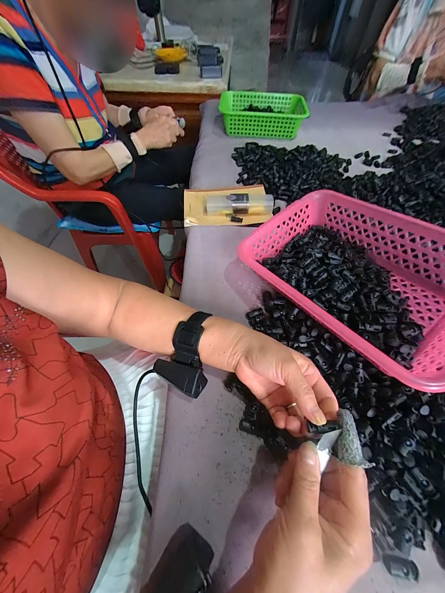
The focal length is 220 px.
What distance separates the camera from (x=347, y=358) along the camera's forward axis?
29.4cm

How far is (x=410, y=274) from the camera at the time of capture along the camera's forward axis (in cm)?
34.1

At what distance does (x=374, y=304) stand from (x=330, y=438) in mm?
200

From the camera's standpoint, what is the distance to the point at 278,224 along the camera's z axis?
38.7cm

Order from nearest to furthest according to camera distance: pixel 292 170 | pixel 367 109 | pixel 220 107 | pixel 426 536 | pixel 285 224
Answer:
pixel 426 536 < pixel 285 224 < pixel 292 170 < pixel 220 107 < pixel 367 109

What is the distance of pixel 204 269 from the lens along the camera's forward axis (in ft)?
1.366

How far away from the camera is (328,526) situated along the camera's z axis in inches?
6.71

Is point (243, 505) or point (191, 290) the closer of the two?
point (243, 505)

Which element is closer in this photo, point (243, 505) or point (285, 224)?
point (243, 505)

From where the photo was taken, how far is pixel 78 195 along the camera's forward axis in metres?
0.593

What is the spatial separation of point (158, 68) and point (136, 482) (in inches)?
83.48

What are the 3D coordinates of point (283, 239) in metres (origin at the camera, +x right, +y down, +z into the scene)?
(0.115, -0.107, 0.409)

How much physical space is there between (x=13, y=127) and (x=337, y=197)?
2.676ft

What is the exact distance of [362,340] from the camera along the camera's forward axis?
9.34 inches

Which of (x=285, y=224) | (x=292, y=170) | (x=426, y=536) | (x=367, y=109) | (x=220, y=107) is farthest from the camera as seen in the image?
(x=367, y=109)

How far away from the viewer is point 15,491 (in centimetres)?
15.6

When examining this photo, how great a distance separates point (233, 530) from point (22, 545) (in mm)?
188

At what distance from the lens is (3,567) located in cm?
12.7

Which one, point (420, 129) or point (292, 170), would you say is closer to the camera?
point (292, 170)

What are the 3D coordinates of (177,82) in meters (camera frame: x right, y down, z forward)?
(-0.263, -1.260, 1.277)

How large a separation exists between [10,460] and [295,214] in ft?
1.524

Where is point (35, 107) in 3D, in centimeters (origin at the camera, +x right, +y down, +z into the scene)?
(-40.7, -41.3, 47.2)

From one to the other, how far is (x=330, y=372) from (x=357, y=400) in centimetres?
4.4
